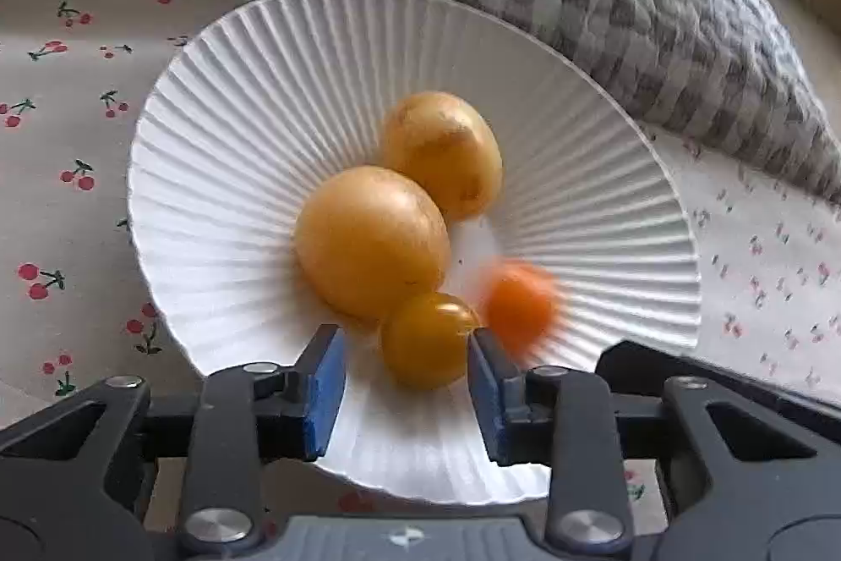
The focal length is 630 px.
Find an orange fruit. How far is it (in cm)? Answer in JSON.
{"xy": [520, 307], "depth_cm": 18.8}
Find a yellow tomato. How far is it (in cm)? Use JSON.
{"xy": [426, 330], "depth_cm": 17.3}
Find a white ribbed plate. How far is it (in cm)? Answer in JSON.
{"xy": [271, 101], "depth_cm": 22.7}
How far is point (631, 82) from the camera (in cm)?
33.1
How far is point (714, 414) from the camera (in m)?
0.084
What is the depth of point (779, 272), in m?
0.322
